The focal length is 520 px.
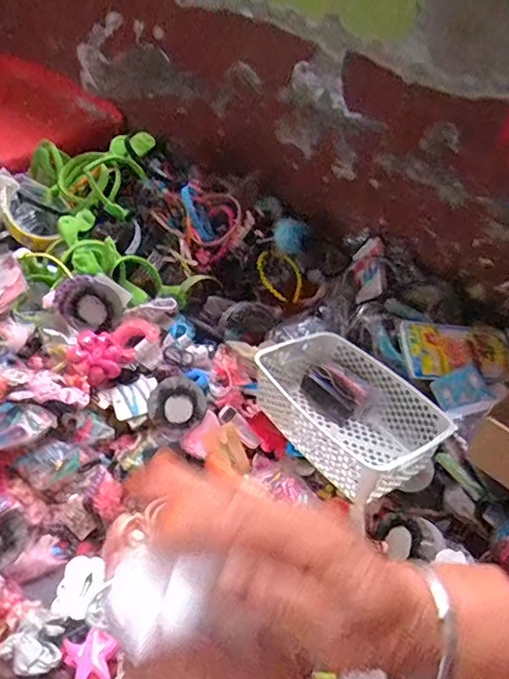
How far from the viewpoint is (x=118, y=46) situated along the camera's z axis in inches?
56.04

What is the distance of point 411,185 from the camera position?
3.736 feet

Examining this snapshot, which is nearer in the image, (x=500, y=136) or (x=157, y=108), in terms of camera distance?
(x=500, y=136)

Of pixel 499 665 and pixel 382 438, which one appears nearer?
pixel 499 665

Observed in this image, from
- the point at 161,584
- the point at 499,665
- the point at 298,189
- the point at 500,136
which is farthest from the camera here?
the point at 298,189

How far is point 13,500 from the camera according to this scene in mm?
781

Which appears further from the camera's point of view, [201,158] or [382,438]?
[201,158]

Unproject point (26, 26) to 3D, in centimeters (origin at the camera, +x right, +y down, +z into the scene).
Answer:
(-69.7, -95.4, 159.1)

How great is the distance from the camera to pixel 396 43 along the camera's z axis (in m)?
1.00

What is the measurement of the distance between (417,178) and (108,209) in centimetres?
65.2

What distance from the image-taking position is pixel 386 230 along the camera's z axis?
122.5 centimetres

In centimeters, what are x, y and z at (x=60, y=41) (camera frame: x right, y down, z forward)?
(-59.2, -90.5, 158.6)

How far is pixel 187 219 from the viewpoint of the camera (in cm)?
110.4

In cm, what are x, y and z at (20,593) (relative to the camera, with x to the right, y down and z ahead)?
(-32.8, 35.5, 74.6)

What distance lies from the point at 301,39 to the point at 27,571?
1121mm

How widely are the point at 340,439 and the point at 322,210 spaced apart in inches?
26.47

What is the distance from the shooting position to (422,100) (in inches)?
40.43

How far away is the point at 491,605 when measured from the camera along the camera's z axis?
24.9 cm

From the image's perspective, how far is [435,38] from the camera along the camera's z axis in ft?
3.22

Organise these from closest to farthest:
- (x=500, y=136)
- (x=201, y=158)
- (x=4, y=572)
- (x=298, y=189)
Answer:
(x=4, y=572), (x=500, y=136), (x=298, y=189), (x=201, y=158)

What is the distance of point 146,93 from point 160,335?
2.898 ft

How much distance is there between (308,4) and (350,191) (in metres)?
0.40

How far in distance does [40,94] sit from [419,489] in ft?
5.10
